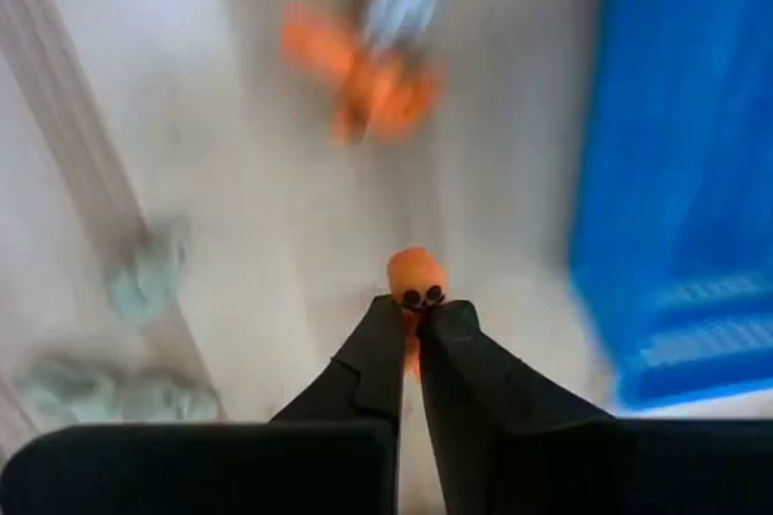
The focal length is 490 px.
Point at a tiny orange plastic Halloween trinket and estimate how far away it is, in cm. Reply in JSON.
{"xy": [388, 90], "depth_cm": 14.5}
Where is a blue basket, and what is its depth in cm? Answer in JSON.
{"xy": [714, 247], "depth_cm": 20.7}
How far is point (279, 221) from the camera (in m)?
0.173
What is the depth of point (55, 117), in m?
0.147
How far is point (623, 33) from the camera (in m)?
0.146
